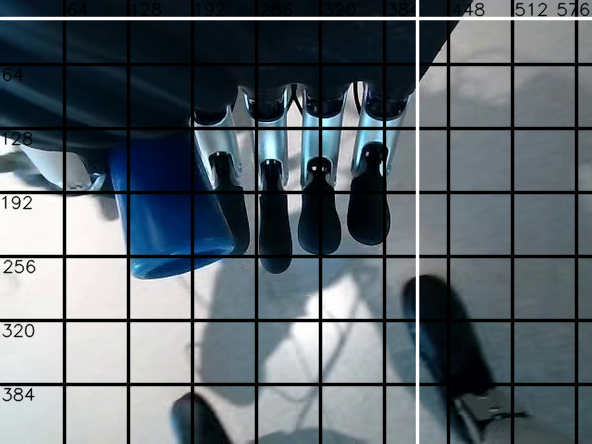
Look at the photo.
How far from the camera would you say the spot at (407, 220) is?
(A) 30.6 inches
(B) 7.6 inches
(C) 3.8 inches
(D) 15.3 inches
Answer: D
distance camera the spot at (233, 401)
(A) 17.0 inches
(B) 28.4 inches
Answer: A
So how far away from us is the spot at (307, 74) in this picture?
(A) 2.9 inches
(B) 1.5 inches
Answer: A
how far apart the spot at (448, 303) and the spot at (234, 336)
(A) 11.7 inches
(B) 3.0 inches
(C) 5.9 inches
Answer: A
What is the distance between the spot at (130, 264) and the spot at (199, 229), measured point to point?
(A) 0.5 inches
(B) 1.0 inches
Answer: B
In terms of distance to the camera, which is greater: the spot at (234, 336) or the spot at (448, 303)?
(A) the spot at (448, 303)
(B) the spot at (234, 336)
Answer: B
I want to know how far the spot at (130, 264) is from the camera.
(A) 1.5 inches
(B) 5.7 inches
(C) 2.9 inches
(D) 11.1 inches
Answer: C
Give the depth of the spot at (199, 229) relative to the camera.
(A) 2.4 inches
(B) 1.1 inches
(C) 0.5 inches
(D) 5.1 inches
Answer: A
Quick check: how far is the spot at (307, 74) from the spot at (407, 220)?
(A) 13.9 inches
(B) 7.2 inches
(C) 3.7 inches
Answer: A
